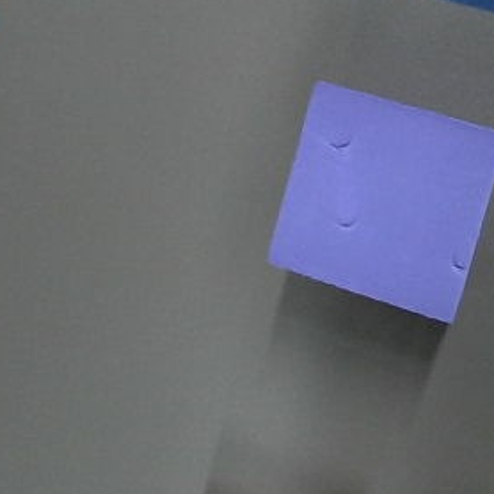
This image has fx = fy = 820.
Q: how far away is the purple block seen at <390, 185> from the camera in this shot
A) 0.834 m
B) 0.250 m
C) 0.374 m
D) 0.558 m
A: B
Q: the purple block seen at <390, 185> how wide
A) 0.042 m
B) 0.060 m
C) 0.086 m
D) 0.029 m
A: B
